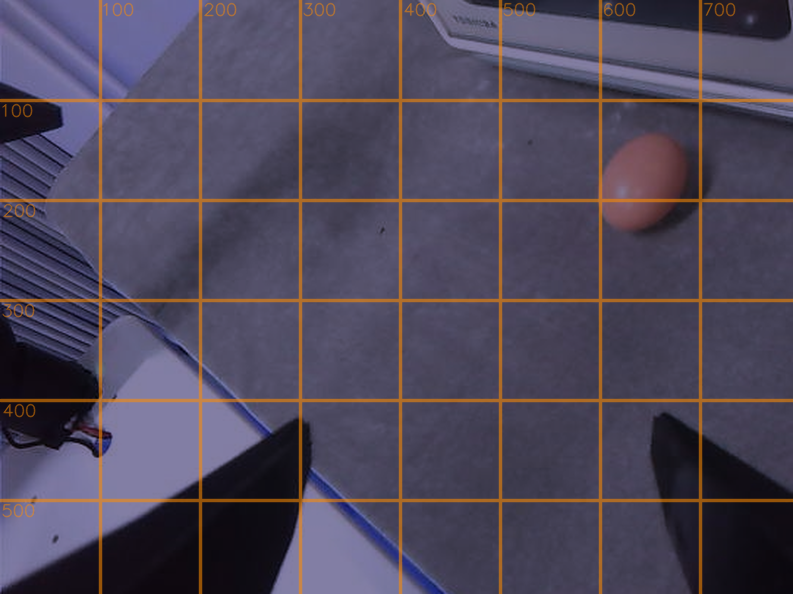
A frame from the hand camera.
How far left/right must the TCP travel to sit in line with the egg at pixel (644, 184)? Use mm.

right: 86 millimeters

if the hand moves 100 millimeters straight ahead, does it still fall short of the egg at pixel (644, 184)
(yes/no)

yes

